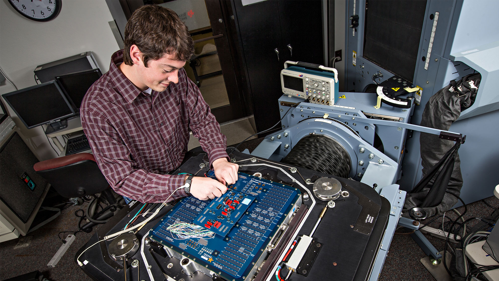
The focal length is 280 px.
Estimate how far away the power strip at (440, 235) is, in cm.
212.9
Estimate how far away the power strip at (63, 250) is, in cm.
259.2
